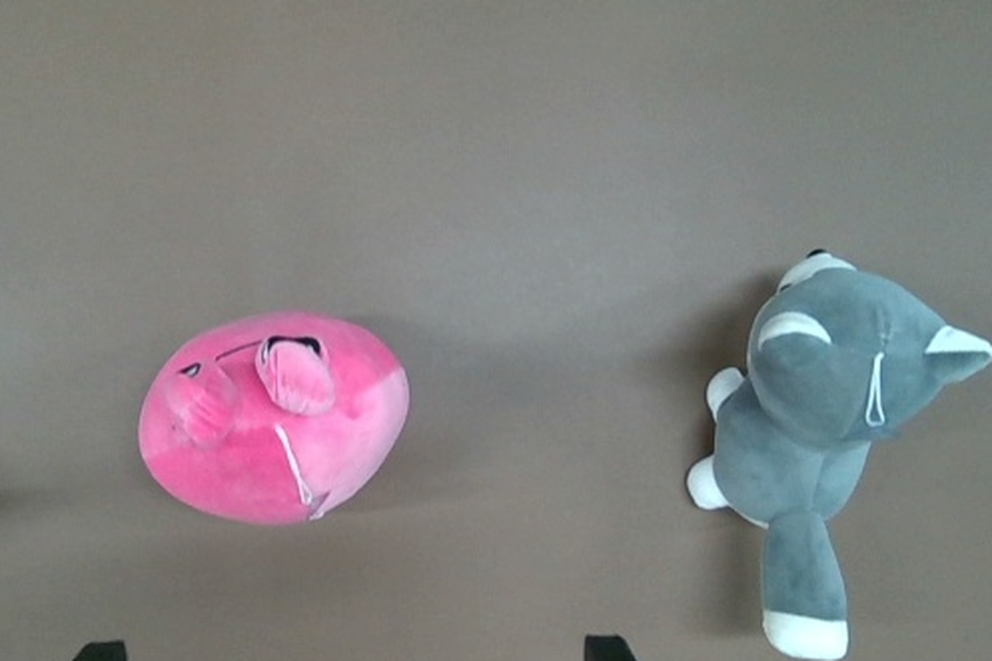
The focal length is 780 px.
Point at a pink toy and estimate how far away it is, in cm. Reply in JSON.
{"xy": [276, 416], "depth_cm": 46.8}
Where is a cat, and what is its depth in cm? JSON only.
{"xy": [835, 430], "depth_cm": 49.0}
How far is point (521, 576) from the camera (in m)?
0.627
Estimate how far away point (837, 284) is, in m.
0.486
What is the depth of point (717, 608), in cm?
62.4
